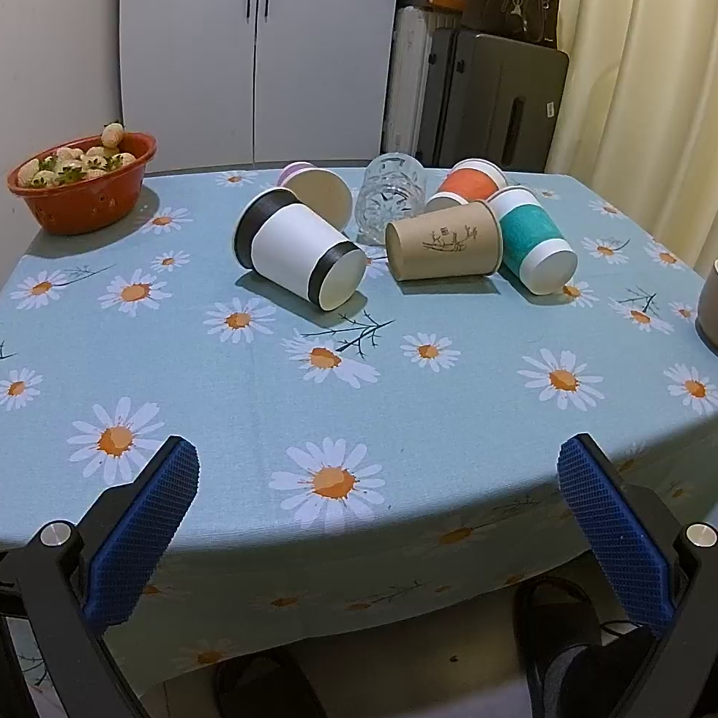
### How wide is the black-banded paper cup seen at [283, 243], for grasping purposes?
Approximately 2.4 inches

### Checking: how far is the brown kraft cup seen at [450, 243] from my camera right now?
Approximately 14.5 inches

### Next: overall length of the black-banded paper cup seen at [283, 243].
Approximately 4.3 inches

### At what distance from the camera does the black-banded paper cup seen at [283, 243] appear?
Approximately 13.0 inches

